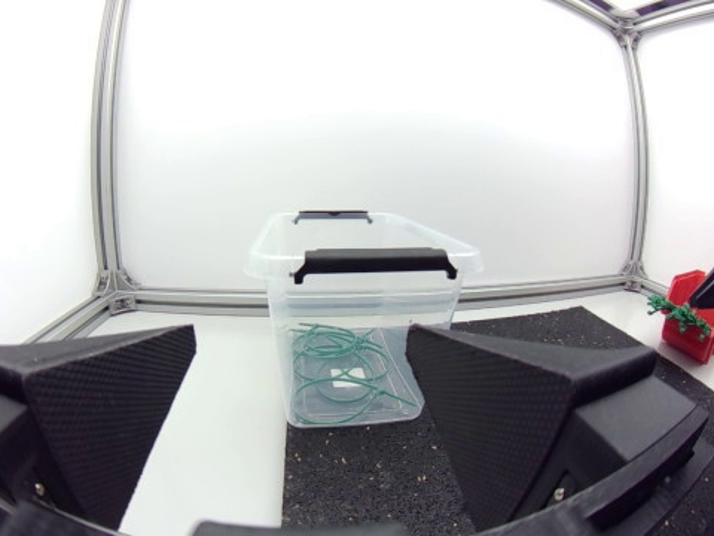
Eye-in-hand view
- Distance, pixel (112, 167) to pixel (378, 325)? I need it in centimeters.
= 57.4
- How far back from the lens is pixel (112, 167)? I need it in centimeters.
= 49.2
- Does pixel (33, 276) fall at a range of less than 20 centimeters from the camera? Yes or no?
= No
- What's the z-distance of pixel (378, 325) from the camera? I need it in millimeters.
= 268
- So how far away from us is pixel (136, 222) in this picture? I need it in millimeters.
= 548
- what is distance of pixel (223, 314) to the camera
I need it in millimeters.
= 572
